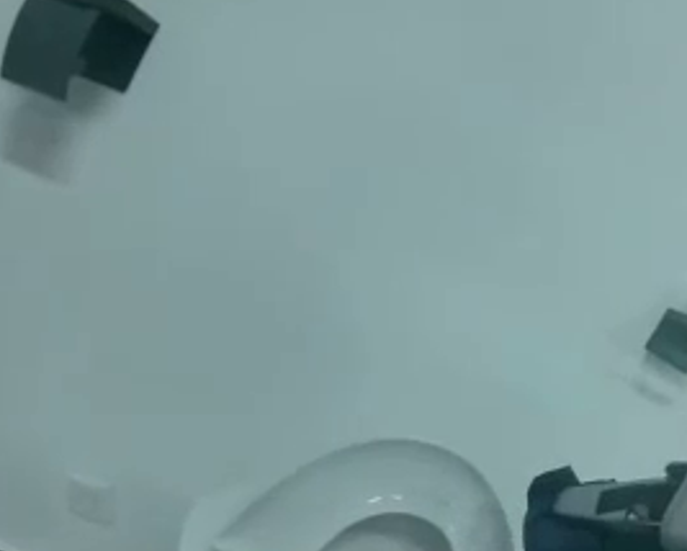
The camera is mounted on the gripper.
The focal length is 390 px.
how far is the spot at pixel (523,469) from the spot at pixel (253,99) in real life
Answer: 77.5cm
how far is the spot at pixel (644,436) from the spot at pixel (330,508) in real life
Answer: 76.1cm
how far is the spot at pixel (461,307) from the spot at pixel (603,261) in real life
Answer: 26.8cm
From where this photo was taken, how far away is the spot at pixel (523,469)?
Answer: 64.5cm
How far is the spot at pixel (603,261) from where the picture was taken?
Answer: 57.5cm
